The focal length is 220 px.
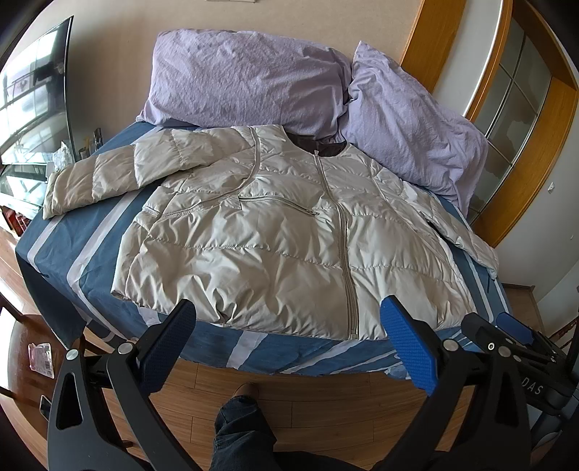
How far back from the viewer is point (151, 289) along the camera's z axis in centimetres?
18.2

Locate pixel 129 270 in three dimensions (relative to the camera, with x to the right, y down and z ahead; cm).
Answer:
(-16.5, 4.2, 18.5)

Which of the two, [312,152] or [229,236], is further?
[312,152]

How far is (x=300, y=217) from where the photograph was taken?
11.51 inches

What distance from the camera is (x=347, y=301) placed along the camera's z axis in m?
0.220

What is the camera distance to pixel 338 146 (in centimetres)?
55.8

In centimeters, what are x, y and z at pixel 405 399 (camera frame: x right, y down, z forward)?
(59.2, 84.3, 73.3)

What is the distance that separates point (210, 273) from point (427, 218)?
0.435 metres

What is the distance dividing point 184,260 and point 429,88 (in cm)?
88.1

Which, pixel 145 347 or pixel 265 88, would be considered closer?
pixel 145 347

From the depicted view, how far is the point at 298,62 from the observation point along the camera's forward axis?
18.30 inches

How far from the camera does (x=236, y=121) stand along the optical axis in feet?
1.660

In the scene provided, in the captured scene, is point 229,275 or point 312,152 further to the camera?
point 312,152

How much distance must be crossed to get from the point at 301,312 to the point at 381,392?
3.253 feet

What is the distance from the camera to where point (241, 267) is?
0.213m

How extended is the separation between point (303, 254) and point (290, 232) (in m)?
0.034

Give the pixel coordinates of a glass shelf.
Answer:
(25, 182)

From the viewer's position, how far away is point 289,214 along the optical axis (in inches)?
11.42

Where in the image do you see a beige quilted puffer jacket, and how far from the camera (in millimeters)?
(275, 232), 261 millimeters
